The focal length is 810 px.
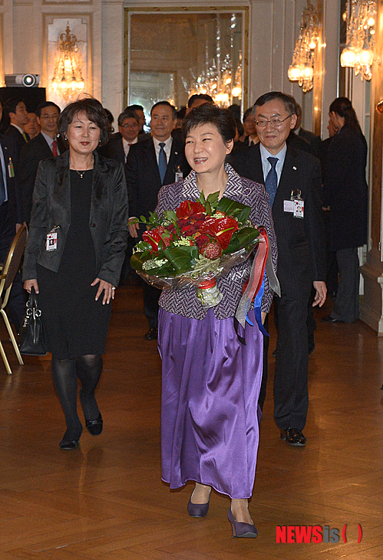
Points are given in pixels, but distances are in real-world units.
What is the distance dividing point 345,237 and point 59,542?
5.72 m

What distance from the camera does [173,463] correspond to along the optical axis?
11.0ft

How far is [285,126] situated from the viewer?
4.31 meters

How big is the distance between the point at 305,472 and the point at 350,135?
16.2 feet

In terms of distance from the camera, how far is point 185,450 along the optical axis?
3344 mm

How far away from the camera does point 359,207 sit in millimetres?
8430

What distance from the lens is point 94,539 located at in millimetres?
3215

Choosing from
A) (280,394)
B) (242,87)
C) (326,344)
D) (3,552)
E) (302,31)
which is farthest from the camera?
(242,87)

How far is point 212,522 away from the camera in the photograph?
341cm

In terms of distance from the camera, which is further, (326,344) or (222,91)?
(222,91)

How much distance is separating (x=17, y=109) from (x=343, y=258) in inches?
171

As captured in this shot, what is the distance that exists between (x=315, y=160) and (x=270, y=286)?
1302 mm

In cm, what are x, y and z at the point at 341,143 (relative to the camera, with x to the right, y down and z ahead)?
(152, -138, 821)

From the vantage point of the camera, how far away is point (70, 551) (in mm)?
3107

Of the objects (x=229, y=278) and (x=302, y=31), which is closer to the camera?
(x=229, y=278)

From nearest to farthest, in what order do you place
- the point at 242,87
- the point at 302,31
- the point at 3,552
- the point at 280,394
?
the point at 3,552 → the point at 280,394 → the point at 302,31 → the point at 242,87

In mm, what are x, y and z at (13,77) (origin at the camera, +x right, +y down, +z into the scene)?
(-2913, -3314, 13273)

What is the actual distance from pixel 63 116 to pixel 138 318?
4.40 metres

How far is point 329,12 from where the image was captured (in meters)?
10.5

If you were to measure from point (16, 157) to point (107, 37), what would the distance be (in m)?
7.31

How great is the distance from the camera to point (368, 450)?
4.39 metres

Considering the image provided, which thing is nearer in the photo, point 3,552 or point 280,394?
point 3,552

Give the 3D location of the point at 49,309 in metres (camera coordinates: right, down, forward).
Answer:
(-0.75, 0.16, 4.26)
